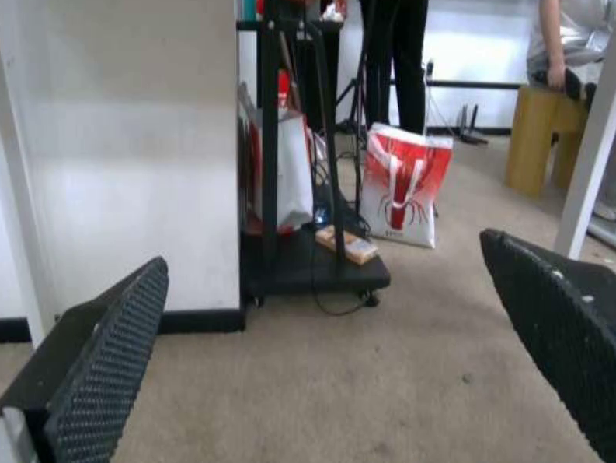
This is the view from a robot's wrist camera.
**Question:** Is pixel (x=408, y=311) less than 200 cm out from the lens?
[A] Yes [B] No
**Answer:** [A]

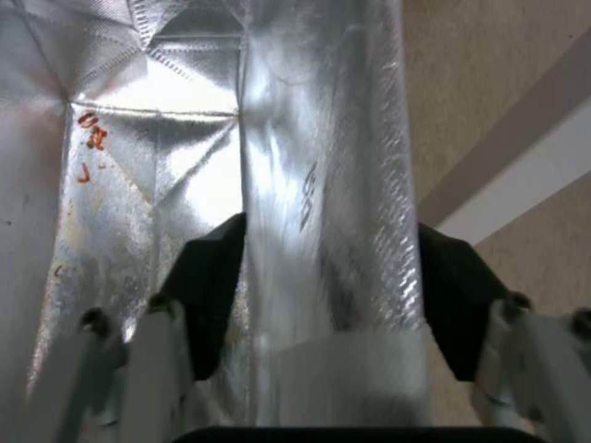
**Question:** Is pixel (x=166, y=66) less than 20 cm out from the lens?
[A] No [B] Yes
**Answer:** [A]

